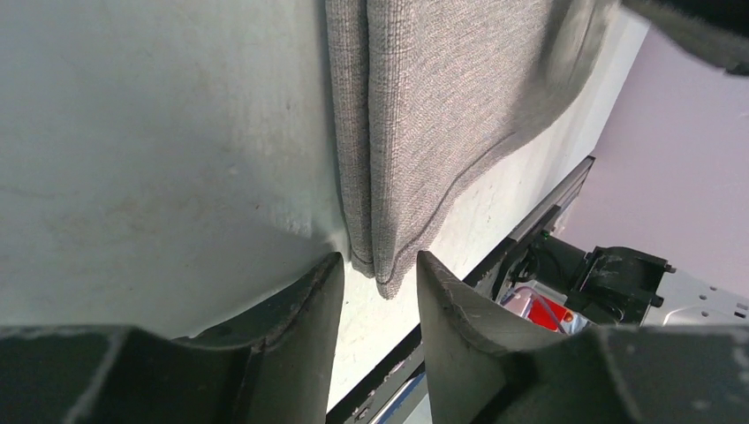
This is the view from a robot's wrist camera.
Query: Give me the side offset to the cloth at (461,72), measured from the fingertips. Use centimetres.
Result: Right 3.7 cm
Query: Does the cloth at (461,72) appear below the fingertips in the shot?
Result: No
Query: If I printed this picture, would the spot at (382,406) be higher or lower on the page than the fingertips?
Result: Lower
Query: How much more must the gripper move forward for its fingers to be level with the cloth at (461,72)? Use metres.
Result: 0.063 m
